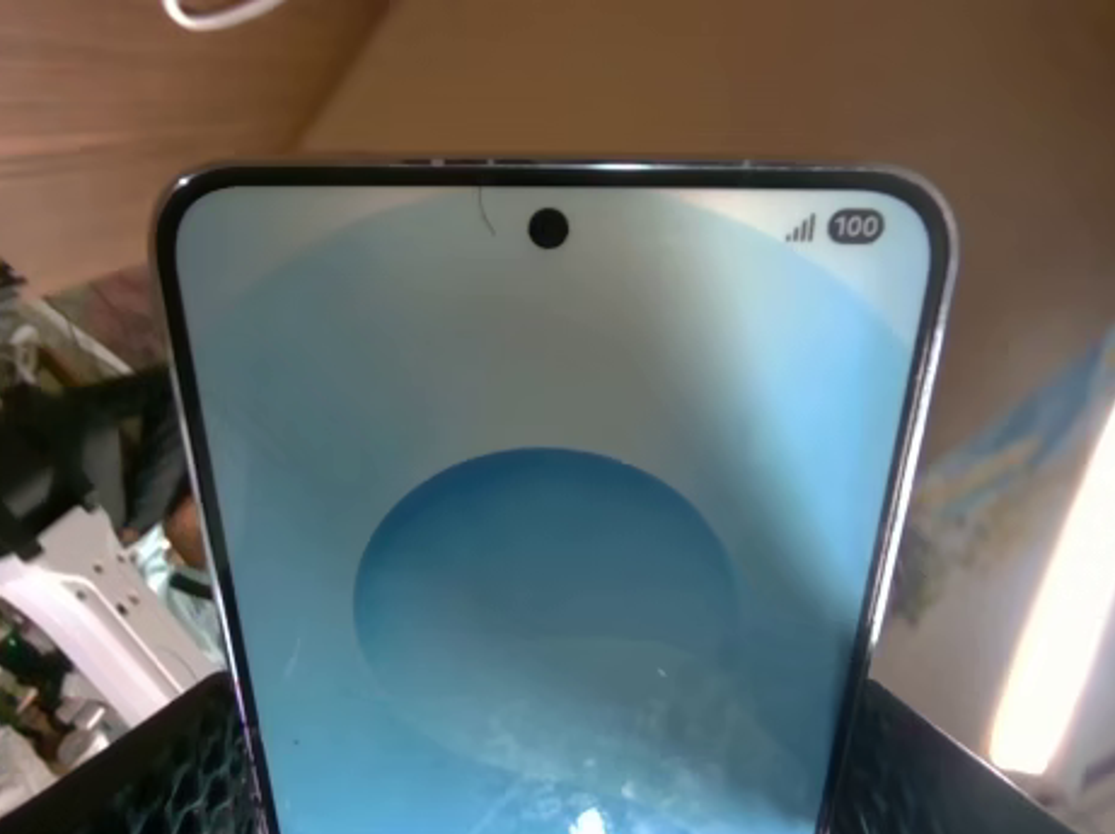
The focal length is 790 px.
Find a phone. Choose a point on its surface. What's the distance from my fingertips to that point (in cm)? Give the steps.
Where the fingertips would meet: pixel (537, 715), depth ≈ 9.5 cm
Phone: pixel (552, 375), depth ≈ 7.6 cm
Ahead = object depth − fingertip depth = 7.6 − 9.5 = -1.9 cm
Right of the fingertips ≈ 0.2 cm
Down from the fingertips ≈ -4.0 cm
Straight-line distance = √(ahead² + right² + down²) = √((-1.9)² + 0.2² + (-4.0)²) = 4.4 cm
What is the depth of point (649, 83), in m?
0.788
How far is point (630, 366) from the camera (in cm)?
7.5
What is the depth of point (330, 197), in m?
0.070
